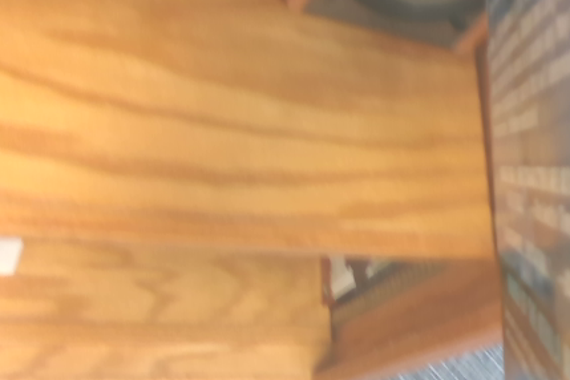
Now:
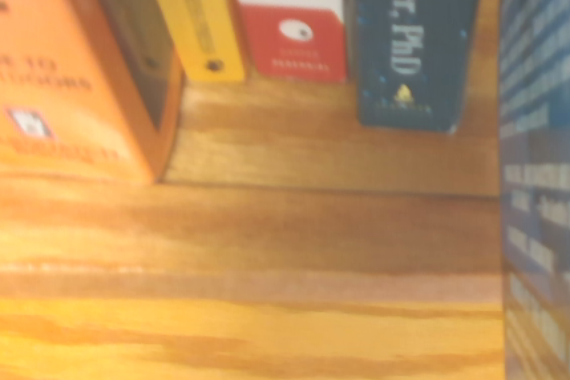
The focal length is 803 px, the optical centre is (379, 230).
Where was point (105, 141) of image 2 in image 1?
out of view
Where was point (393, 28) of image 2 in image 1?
out of view
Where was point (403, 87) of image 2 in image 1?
out of view
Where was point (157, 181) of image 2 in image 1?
out of view
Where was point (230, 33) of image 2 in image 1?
out of view
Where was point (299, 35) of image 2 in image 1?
out of view
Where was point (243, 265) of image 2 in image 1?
out of view
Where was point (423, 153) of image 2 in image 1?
out of view
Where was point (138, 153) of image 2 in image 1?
out of view
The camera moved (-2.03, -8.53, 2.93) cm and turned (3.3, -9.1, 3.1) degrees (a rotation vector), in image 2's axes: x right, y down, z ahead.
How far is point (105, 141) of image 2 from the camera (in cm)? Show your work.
In image 1: out of view, so can't triangulate
Depth: about 14.8 cm
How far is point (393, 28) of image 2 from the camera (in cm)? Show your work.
In image 1: out of view, so can't triangulate
Depth: about 15.3 cm
